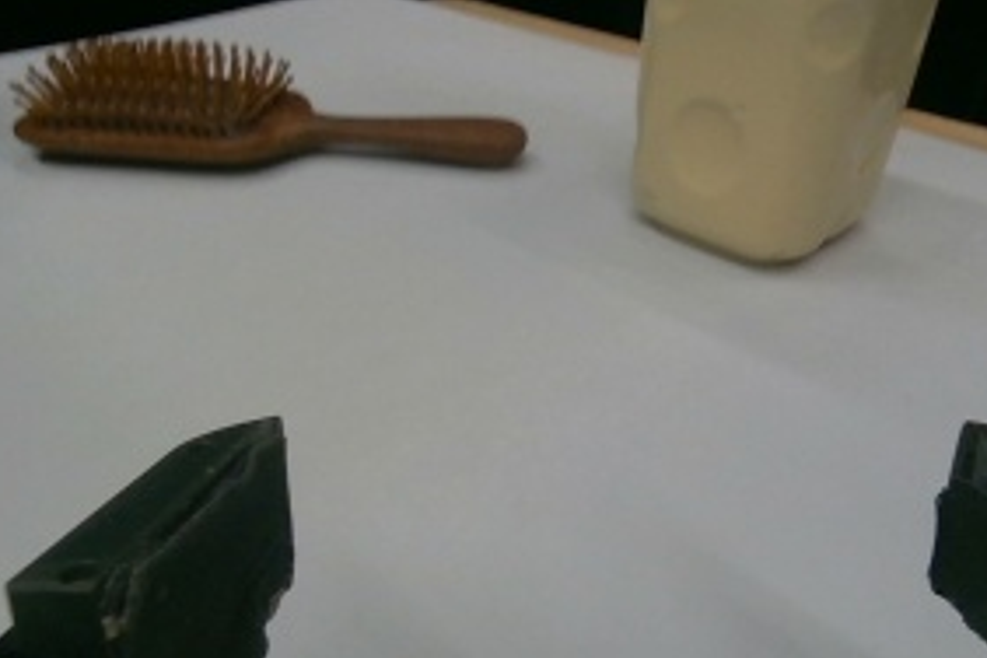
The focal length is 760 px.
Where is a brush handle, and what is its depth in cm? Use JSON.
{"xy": [467, 141], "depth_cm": 34.7}
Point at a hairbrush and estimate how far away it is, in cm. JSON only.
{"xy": [145, 99], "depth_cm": 34.7}
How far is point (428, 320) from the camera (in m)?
0.261
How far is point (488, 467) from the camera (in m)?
0.208
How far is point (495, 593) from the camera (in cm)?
17.7
